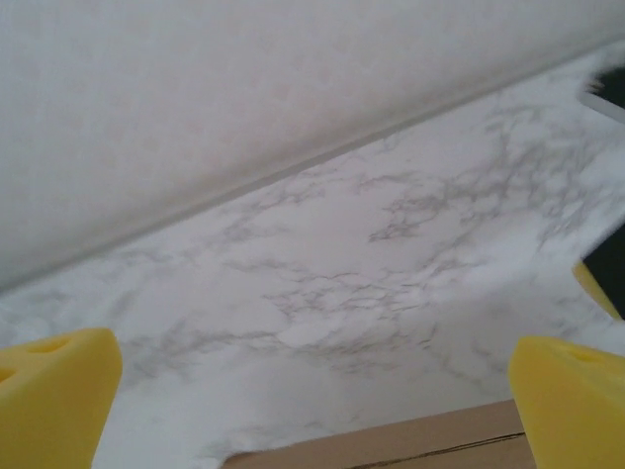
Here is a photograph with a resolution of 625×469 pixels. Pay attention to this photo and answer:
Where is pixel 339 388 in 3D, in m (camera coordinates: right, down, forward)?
(0.028, 0.161, 0.406)

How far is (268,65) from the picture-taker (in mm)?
497

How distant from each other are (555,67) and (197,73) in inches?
22.25

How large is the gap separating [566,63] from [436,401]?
0.586m

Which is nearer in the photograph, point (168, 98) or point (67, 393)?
point (67, 393)

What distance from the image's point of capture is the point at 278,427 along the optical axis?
1.297ft

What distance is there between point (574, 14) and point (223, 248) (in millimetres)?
649

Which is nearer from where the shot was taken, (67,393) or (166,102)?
(67,393)

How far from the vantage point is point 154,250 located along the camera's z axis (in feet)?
1.885

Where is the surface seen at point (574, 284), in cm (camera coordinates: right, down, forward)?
(28.3, 5.4, 41.6)

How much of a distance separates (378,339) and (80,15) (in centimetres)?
46.2

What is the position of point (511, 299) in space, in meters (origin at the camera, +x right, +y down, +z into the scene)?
(0.217, 0.071, 0.421)

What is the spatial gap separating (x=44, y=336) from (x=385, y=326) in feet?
1.508

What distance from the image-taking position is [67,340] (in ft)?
0.274

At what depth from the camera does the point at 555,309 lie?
0.406m

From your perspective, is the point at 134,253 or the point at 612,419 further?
the point at 134,253

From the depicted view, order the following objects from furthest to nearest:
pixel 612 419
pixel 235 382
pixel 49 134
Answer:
pixel 49 134 → pixel 235 382 → pixel 612 419

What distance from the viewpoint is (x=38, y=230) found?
57.2 cm

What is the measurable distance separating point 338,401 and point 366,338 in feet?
0.237

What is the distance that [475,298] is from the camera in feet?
1.413

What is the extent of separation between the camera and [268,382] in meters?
0.425

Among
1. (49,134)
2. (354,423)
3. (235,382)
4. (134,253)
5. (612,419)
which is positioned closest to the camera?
(612,419)

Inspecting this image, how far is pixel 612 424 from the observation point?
6.4 cm
